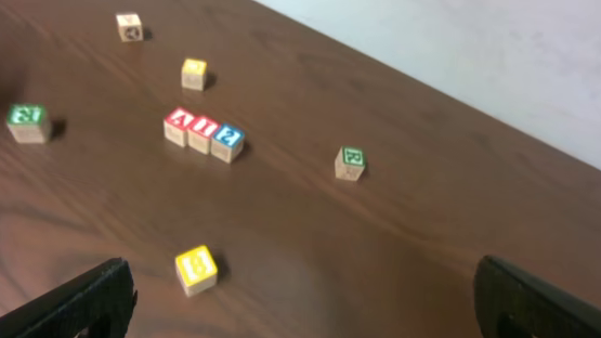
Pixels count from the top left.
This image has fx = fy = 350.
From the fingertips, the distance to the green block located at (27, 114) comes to 422 millimetres.
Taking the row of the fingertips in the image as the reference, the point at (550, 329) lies below it.
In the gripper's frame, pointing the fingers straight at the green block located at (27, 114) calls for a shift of 300 millimetres to the left and 46 millimetres down.
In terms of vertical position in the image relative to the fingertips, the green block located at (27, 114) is further up.
